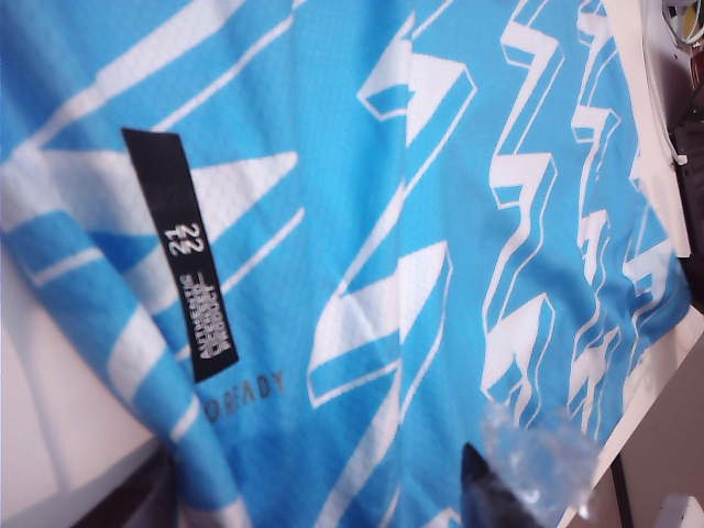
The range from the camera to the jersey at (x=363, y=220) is 127 mm.
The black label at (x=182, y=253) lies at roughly 95 mm from the camera.
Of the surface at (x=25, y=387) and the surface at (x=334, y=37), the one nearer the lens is the surface at (x=25, y=387).
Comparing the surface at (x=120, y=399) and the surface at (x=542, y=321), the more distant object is the surface at (x=542, y=321).
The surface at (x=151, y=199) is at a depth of 91 mm.
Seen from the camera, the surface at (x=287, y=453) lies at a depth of 110 mm.
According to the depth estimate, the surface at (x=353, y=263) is 125 mm from the camera.
